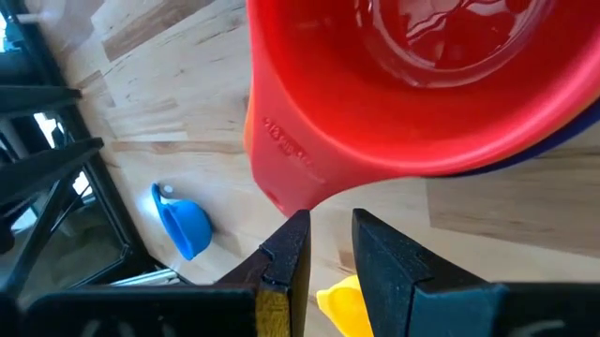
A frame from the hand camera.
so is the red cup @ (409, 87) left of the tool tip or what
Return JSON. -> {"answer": false}
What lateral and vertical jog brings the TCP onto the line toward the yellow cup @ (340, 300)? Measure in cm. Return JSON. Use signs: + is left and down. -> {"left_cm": -1.2, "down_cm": 8.8}
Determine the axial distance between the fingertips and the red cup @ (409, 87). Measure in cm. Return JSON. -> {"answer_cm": 1.4}
